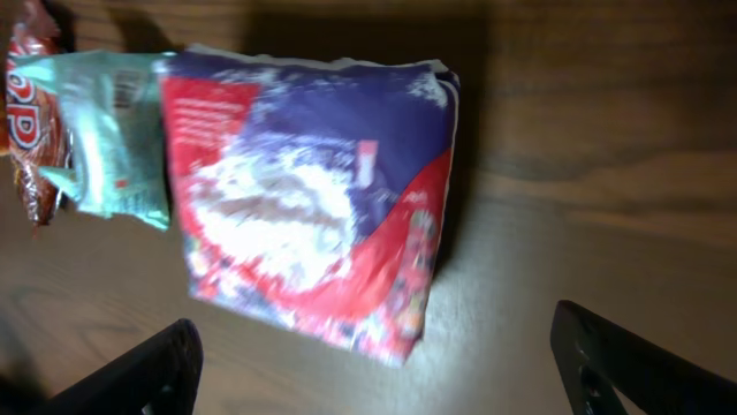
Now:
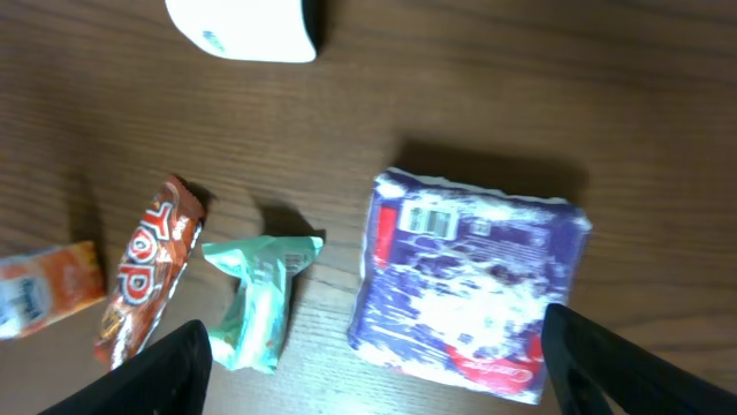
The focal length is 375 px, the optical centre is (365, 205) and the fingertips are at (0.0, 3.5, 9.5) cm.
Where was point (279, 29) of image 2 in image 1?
out of view
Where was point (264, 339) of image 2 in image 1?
[107, 177]
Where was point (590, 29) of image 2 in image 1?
out of view
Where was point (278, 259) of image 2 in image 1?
[103, 74]
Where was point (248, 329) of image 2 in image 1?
[80, 162]
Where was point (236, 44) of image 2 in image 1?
out of view
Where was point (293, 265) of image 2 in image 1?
[126, 83]
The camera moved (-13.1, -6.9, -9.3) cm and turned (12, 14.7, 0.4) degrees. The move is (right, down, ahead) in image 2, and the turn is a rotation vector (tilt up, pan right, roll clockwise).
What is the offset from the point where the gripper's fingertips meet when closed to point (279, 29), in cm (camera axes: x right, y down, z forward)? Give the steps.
In image 1: out of view, so can't triangulate
Estimated depth ~ 22.1 cm
Right of the camera = (x - centre x) * depth / focal length = (279 - 365) * 22.1 / 375 = -5.1 cm
Down from the camera = (y - centre y) * depth / focal length = (29 - 205) * 22.1 / 375 = -10.4 cm
Offset = (right, down, depth) - fingertips = (-5.1, -10.4, 22.1) - (0.0, 3.5, 9.5) = (-5.1, -13.9, 12.6) cm
Would closing now pinch that exact spot? no
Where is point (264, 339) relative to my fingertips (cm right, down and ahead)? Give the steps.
In image 1: (107, 177)
Lens distortion: small
Corrected for the turn = (107, 177) rotated by (-12, -14.7, -0.4) degrees = (-73, 262)
Parallax in x = -73 - 264 = -337 px
Pixels from centre = -73 - 365 = -438 px
Depth = (focal length * move right - pixels from centre * move ahead) / parallax = (375 * (-13.1) - (-438) * (-9.3)) / (-337) = (-4912.5 - 4073.4) / (-337) = -8985.9 / (-337) = 26.7 cm
Right of the camera = (x - centre x) * depth / focal length = (264 - 365) * 26.7 / 375 = -7.2 cm
Down from the camera = (y - centre y) * depth / focal length = (339 - 205) * 26.7 / 375 = 9.5 cm
Offset = (right, down, depth) - fingertips = (-7.2, 9.5, 26.7) - (0.0, 3.5, 9.5) = (-7.2, 6.0, 17.2) cm
Would closing now pinch that exact spot? no
